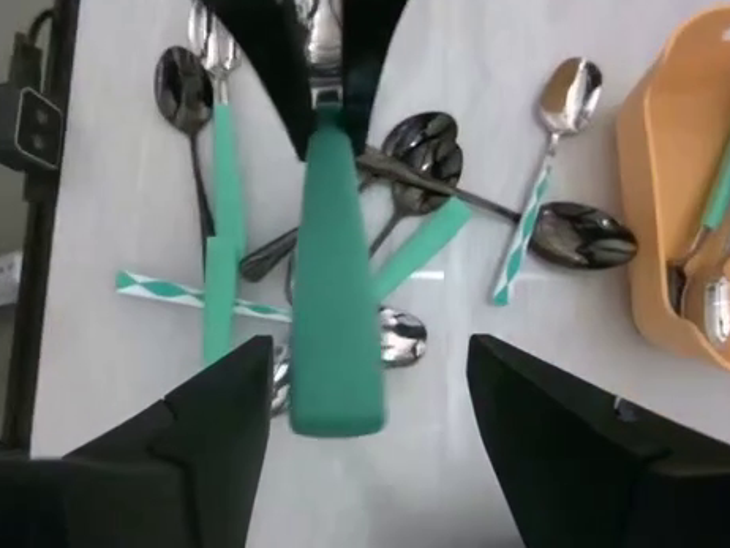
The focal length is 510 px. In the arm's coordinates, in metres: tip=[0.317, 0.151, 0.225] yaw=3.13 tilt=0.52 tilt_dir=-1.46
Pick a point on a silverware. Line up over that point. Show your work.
Silverware: pixel (182, 87)
Where the gripper would land: (368, 353)
Gap right in the image ≈ -0.117 m
Gap up in the image ≈ 0.173 m
Image right, in the arm's axes = (cos(yaw), sin(yaw)) = (cos(3.13), sin(3.13)) = (-1.000, 0.012)
Image up, in the arm's axes = (-sin(yaw), cos(yaw)) = (-0.012, -1.000)
Move = gap right * image right + gap up * image up = -0.117 * (-1.000, 0.012) + 0.173 * (-0.012, -1.000) = (0.115, -0.174) m
New position = tip + move = (0.317, 0.151) + (0.115, -0.174) = (0.432, -0.023) m
Length of the move = sqrt(0.115^2 + (-0.174)^2) = 0.209 m
Lined up before moving (within 0.02 m)? 0.209 >= 0.02, so no
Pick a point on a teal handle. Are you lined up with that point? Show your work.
Teal handle: pixel (337, 376)
Where the gripper would land: (368, 353)
Gap right in the image ≈ -0.006 m
Gap up in the image ≈ -0.004 m
Image right, in the arm's axes = (cos(yaw), sin(yaw)) = (cos(3.13), sin(3.13)) = (-1.000, 0.012)
Image up, in the arm's axes = (-sin(yaw), cos(yaw)) = (-0.012, -1.000)
Move = gap right * image right + gap up * image up = -0.006 * (-1.000, 0.012) + (-0.004) * (-0.012, -1.000) = (0.006, 0.004) m
New position = tip + move = (0.317, 0.151) + (0.006, 0.004) = (0.323, 0.155) m
Length of the move = sqrt(0.006^2 + 0.004^2) = 0.007 m
Lined up (within 0.02 m)? 0.007 < 0.02, so yes
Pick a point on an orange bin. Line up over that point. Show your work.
Orange bin: pixel (726, 52)
Where the gripper would land: (368, 353)
Gap right in the image ≈ 0.232 m
Gap up in the image ≈ 0.185 m
Image right, in the arm's axes = (cos(yaw), sin(yaw)) = (cos(3.13), sin(3.13)) = (-1.000, 0.012)
Image up, in the arm's axes = (-sin(yaw), cos(yaw)) = (-0.012, -1.000)
Move = gap right * image right + gap up * image up = 0.232 * (-1.000, 0.012) + 0.185 * (-0.012, -1.000) = (-0.234, -0.182) m
New position = tip + move = (0.317, 0.151) + (-0.234, -0.182) = (0.083, -0.031) m
Length of the move = sqrt((-0.234)^2 + (-0.182)^2) = 0.296 m
Lined up before moving (within 0.02 m)? 0.296 >= 0.02, so no
